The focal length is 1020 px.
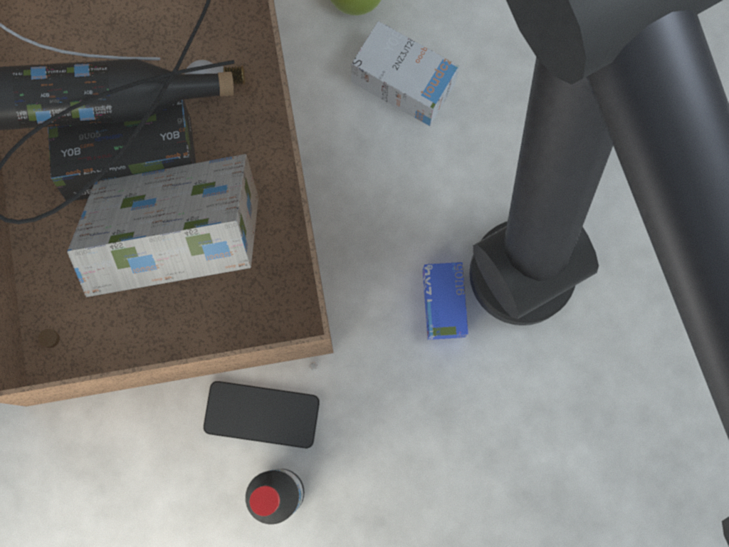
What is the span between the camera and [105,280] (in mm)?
1175

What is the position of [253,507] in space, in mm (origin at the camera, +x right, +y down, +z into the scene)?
(-116, 243, 1056)

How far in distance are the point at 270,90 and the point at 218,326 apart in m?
0.328

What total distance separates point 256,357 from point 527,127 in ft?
1.601

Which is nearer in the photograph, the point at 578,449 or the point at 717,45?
the point at 578,449

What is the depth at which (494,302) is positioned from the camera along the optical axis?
1.293m

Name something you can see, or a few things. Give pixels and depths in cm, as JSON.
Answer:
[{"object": "phone", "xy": [261, 414], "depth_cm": 129.4}, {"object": "box", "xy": [445, 300], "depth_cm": 128.5}]

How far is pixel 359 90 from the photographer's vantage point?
1378 mm

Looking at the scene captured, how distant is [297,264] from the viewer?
52.48 inches

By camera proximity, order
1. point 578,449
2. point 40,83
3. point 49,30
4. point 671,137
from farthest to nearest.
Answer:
point 49,30 > point 578,449 > point 40,83 > point 671,137

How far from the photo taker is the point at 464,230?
52.96 inches

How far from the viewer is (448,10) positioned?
4.590ft

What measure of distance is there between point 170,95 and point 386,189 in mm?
307

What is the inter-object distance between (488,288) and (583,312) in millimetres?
136

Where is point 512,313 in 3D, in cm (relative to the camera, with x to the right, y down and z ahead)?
(17.8, 4.8, 122.6)

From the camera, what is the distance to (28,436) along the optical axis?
1296mm

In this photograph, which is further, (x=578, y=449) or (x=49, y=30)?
(x=49, y=30)

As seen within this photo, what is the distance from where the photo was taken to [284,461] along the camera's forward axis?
129.2 centimetres
